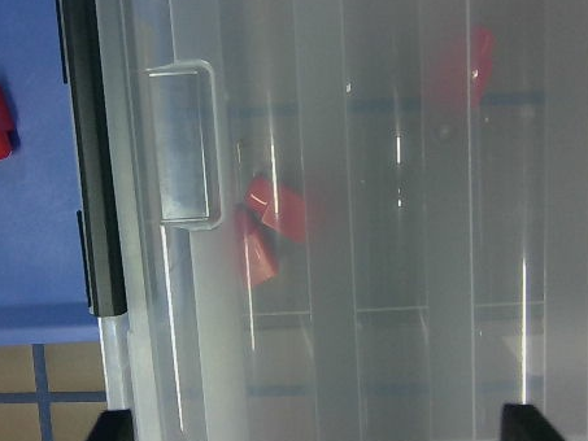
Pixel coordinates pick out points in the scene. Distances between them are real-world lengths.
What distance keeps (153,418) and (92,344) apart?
0.637 ft

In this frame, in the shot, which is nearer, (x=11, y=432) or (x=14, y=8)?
(x=14, y=8)

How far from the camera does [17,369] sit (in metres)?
0.51

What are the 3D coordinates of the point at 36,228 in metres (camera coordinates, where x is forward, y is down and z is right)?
(0.483, 0.007, -0.210)

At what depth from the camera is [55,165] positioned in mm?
473

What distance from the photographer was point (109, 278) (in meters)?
0.31

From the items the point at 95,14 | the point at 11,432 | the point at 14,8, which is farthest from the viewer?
the point at 11,432

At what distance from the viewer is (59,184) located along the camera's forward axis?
0.48 metres

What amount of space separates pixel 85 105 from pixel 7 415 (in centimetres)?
35.0

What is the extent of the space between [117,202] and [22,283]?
0.770 feet

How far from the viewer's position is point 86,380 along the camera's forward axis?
510mm

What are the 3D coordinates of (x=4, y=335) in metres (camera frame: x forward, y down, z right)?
(0.476, 0.092, -0.232)

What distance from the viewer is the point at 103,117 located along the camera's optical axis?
0.30 m

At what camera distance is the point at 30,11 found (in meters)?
0.45

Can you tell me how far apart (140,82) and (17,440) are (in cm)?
37.7

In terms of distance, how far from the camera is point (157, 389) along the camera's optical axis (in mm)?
336

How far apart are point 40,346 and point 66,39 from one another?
0.31 meters

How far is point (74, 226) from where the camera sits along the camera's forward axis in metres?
0.48

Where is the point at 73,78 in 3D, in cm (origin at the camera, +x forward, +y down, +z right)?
(29.1, -7.0, -10.9)

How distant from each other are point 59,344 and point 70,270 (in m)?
0.07

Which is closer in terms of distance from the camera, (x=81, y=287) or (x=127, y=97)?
(x=127, y=97)

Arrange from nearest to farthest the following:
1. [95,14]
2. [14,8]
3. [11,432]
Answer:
[95,14] < [14,8] < [11,432]

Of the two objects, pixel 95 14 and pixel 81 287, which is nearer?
pixel 95 14
